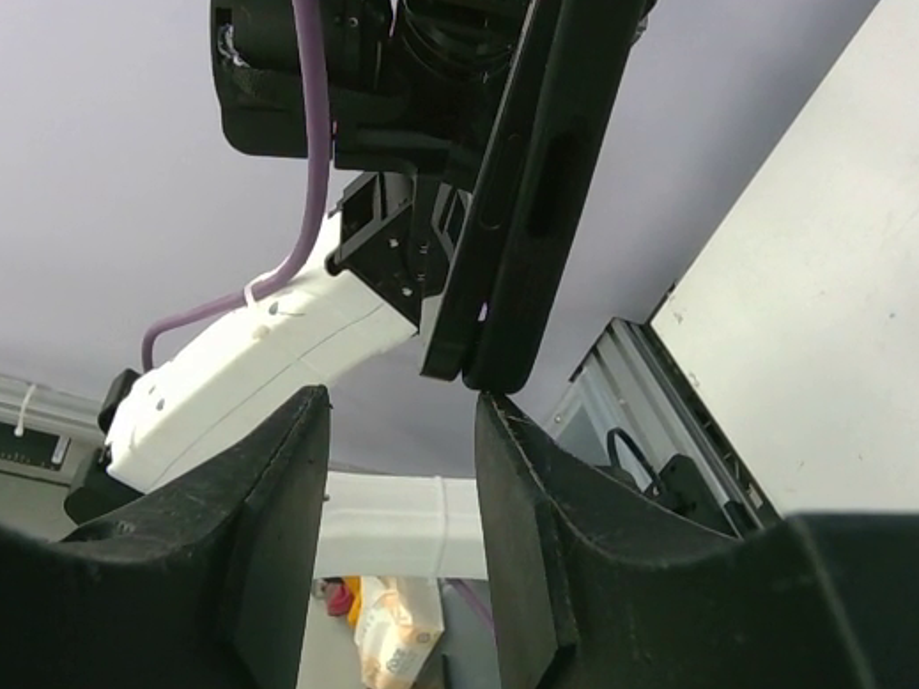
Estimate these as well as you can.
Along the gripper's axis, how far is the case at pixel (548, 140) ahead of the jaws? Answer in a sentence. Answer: It's 1.3 cm.
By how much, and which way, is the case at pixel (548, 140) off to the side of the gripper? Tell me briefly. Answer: Close to 2.4 cm to the right.
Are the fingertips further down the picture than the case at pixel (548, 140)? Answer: Yes.
